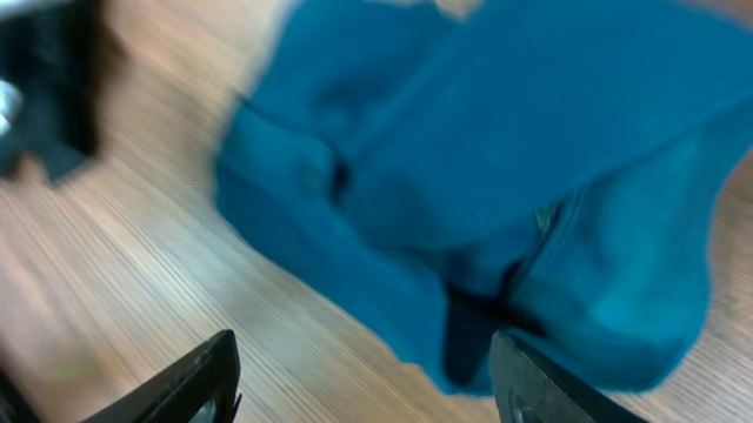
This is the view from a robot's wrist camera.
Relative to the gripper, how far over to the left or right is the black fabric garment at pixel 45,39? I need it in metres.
Maybe 0.257 metres to the left.
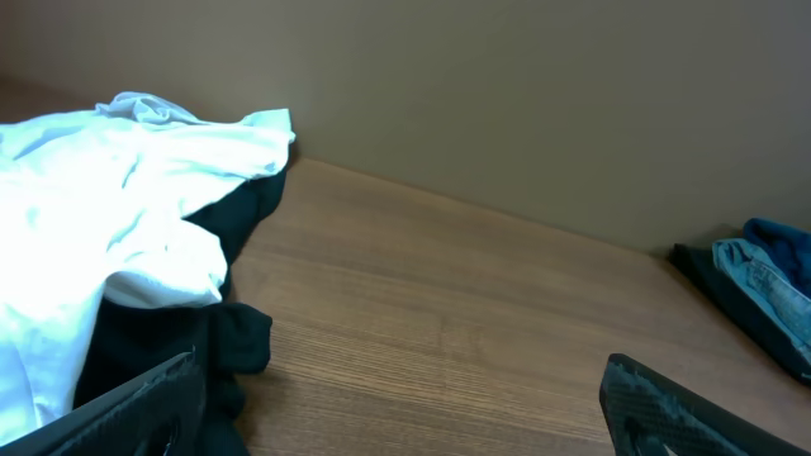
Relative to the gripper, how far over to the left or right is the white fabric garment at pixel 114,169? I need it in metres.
Maybe 0.285 metres to the left.
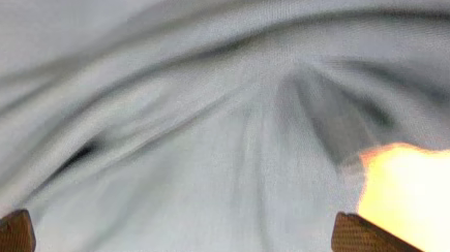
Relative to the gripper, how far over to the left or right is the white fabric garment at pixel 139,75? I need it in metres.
Maybe 0.032 metres to the left.
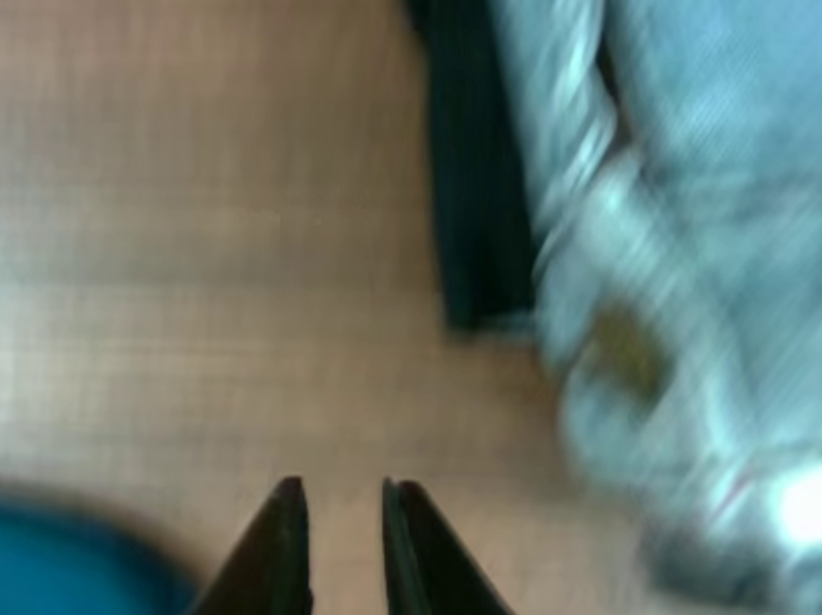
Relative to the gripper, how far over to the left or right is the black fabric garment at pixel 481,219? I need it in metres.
Maybe 0.026 metres to the right.
